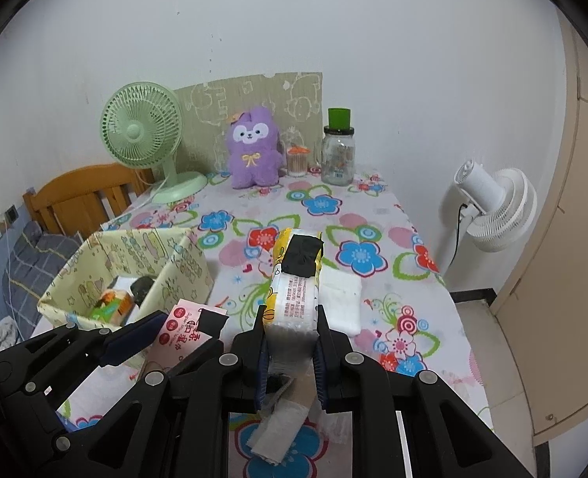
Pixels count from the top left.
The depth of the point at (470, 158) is 0.63 meters.
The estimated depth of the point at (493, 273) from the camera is 0.95 meters.
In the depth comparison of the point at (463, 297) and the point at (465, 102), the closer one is the point at (465, 102).
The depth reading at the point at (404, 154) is 0.66 meters.
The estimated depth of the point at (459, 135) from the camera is 0.60 meters.
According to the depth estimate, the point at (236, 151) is 0.57 meters from the camera.
